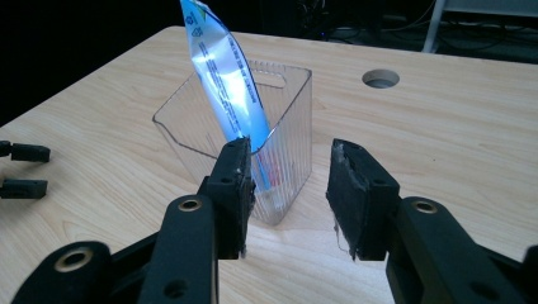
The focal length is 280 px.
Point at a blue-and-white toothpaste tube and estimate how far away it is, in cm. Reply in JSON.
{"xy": [217, 57], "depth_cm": 23.4}
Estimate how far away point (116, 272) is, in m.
0.061
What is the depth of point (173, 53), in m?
0.570
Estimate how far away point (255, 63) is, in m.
0.243
